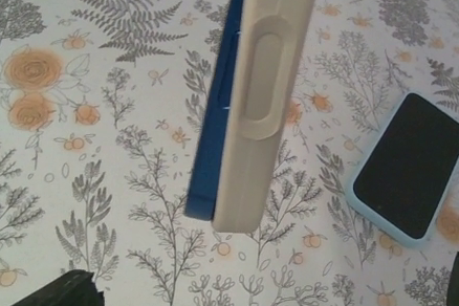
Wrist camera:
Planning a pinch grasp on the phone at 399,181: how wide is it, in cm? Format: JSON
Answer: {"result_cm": 7.4}
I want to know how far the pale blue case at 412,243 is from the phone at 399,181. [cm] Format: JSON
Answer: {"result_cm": 5.2}
